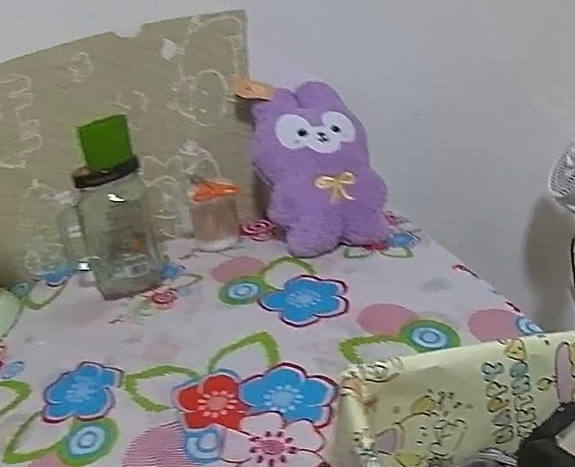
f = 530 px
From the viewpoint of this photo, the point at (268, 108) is 619 millimeters away.
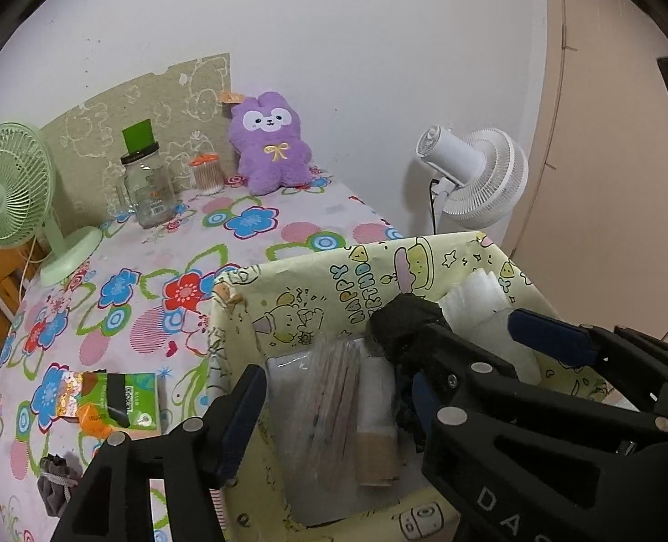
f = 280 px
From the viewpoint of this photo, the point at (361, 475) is 133 millimeters away.
